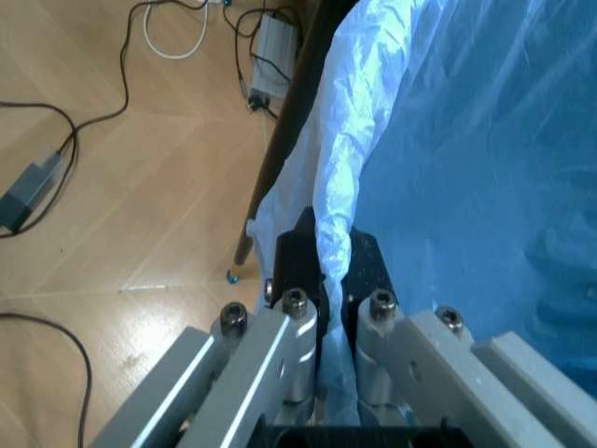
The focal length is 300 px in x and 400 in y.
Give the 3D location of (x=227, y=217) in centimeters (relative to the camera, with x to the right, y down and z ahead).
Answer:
(-21.1, -1.1, 89.6)

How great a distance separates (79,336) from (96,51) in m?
0.64

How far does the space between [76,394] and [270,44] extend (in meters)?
0.95

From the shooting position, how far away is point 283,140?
1.513 ft

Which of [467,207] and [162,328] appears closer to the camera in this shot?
[467,207]

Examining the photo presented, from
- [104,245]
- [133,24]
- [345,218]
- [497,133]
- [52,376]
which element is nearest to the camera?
[345,218]

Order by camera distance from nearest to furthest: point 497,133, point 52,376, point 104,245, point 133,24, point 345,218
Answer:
point 345,218, point 497,133, point 52,376, point 104,245, point 133,24

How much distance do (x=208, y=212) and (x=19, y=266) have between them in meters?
0.45

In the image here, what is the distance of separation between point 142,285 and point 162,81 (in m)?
0.49

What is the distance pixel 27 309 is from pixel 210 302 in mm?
413

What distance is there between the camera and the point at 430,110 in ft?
0.64

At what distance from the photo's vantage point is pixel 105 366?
0.71 meters

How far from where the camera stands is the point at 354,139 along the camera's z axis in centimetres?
10.6

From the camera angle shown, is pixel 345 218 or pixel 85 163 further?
pixel 85 163

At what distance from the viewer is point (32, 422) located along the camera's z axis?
645 mm

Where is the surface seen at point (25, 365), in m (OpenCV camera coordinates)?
(-0.612, 0.240, 0.668)

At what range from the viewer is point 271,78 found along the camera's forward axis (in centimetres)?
102.4

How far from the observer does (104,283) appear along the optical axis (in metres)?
0.76

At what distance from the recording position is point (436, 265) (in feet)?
0.75

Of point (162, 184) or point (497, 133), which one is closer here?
point (497, 133)

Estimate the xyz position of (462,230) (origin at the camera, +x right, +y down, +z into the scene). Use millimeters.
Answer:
(119, 4, 219)

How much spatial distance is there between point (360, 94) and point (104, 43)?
1.11m

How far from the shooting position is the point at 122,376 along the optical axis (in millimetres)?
714
